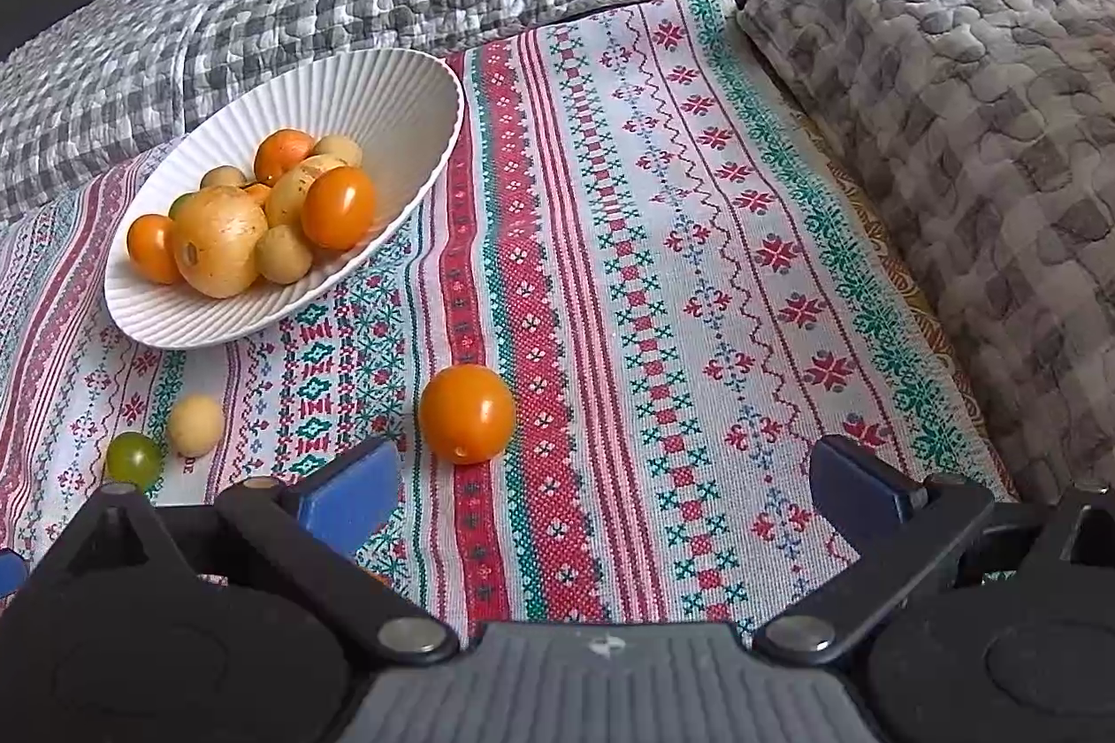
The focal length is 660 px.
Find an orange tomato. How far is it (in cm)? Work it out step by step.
Pixel: (465, 405)
Endpoints: (466, 364), (466, 463)
Size in pixels = 463 - 364 = 99 px
True size ≈ 3.3 cm
Distance = focal length · true size / size in pixels = 660 · 3.3 / 99 = 22.0 cm
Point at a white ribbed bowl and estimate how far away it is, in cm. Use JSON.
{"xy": [396, 102], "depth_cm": 33.1}
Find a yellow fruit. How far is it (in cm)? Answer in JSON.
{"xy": [219, 225], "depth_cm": 24.6}
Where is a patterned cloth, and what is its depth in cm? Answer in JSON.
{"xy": [1113, 249], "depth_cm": 16.3}
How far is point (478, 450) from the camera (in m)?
0.205
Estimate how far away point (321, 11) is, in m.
0.402
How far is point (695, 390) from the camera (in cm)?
21.8
